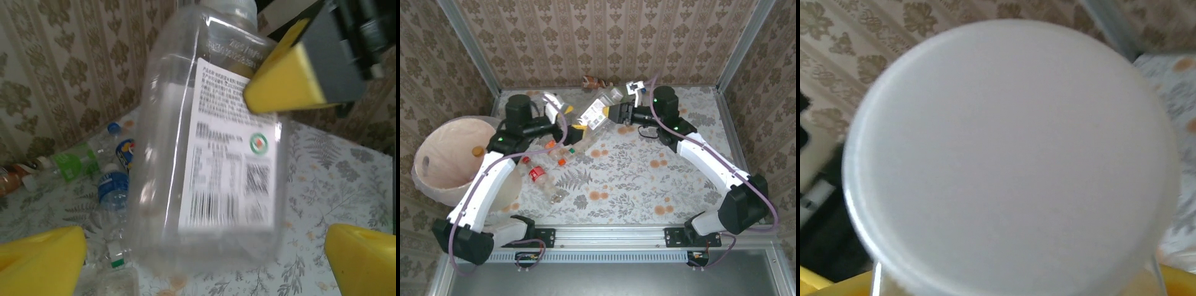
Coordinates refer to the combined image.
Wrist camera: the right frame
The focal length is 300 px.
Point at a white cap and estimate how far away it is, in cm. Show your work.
Pixel: (1011, 168)
Edge pixels: (893, 64), (1131, 278)
Span in the image = sqrt((1131 - 893)**2 + (278 - 64)**2) = 320 px
True span ~ 6.1 cm
Depth = focal length * true span / span in the image = 300 * 6.1 / 320 = 5.7 cm
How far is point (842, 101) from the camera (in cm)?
60.3
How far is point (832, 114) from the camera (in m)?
0.603
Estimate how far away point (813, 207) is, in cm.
19.6
